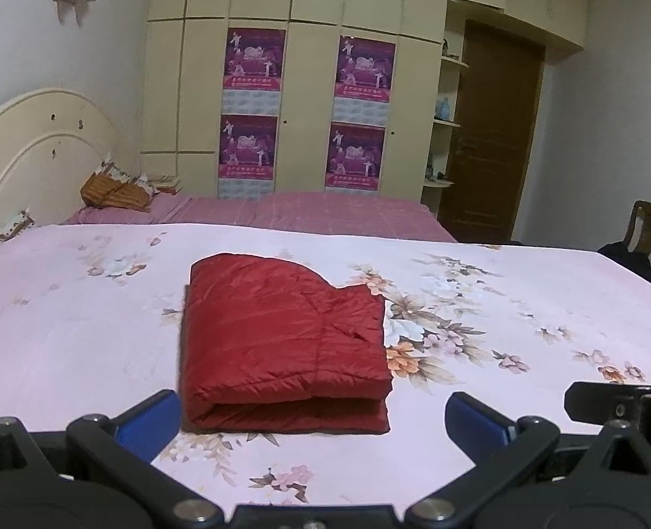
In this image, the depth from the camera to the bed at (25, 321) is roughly 0.488m.
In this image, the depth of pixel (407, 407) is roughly 0.452m.
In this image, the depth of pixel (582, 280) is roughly 0.926m.
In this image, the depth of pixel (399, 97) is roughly 2.718m.
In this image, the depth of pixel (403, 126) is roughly 2.816m.
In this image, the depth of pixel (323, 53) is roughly 2.537m.
